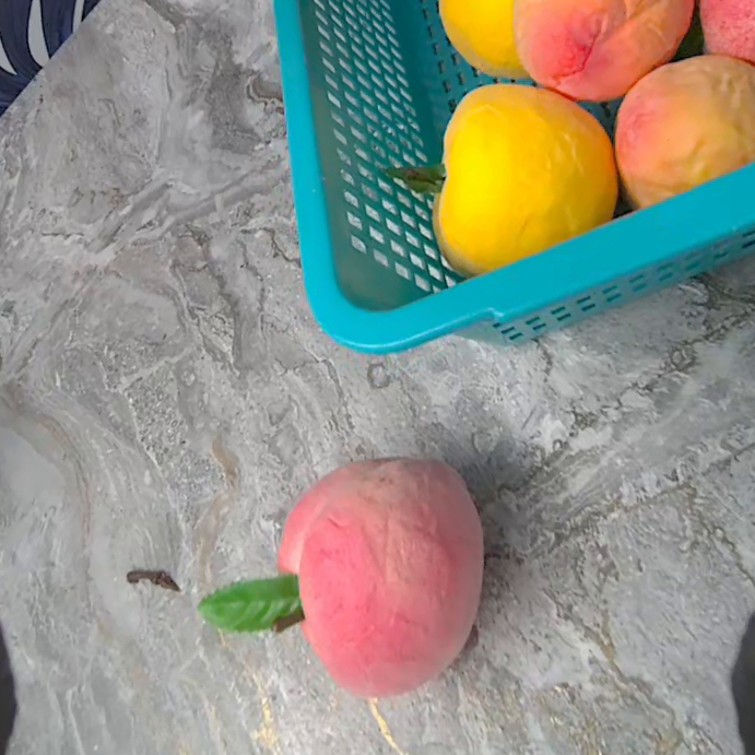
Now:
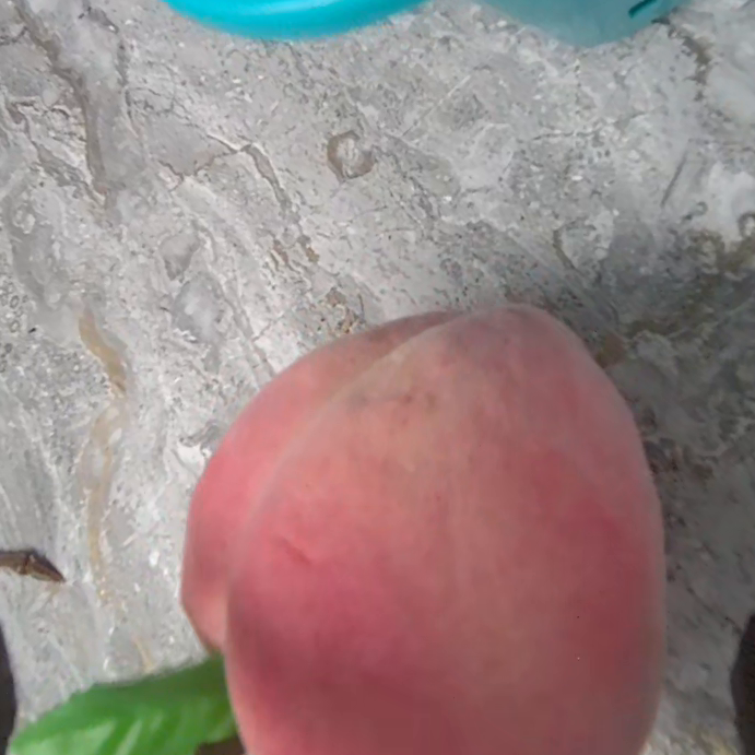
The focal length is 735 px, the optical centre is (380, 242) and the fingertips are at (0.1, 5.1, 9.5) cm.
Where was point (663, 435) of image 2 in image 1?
[505, 541]
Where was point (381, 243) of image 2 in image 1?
[388, 425]
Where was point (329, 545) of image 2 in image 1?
[348, 523]
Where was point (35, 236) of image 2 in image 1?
[193, 387]
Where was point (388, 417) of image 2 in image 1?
[374, 484]
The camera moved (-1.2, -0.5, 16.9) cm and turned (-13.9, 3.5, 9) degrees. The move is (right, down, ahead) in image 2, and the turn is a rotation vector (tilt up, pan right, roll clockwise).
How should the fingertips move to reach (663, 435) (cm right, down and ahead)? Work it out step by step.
Same point in image 1: (505, 541)
Lens distortion: small
Corrected for the turn = (505, 541) rotated by (13.9, -3.5, -9) degrees = (482, 330)
Parallax in x = 482 - 663 = -181 px
Pixels from centre = 482 - 380 = 102 px
Depth = (focal length * move right - pixels from centre * move ahead) / parallax = (735 * (-1.2) - 102 * 16.9) / (-181) = (-882 - 1723.8) / (-181) = -2605.8 / (-181) = 14.4 cm
Right of the camera ~ 5.6 cm
Down from the camera ~ 3.5 cm
From the fingertips = (right, down, depth) - fingertips = (5.6, 3.5, 14.4) - (0.1, 5.1, 9.5) = (5.5, -1.6, 4.9) cm
Between the fingers? no
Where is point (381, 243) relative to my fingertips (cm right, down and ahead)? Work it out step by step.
Same point in image 1: (388, 425)
Lens distortion: small, but non-square pixels can throw off triangulation
Estimated depth ~ 17.5 cm
Right of the camera = (x - centre x) * depth / focal length = (381 - 380) * 17.5 / 735 = 0.0 cm
Down from the camera = (y - centre y) * depth / focal length = (243 - 242) * 17.5 / 735 = 0.0 cm
From the fingertips = (right, down, depth) - fingertips = (0.0, 0.0, 17.5) - (0.1, 5.1, 9.5) = (-0.1, -5.1, 8.0) cm
Between the fingers? no
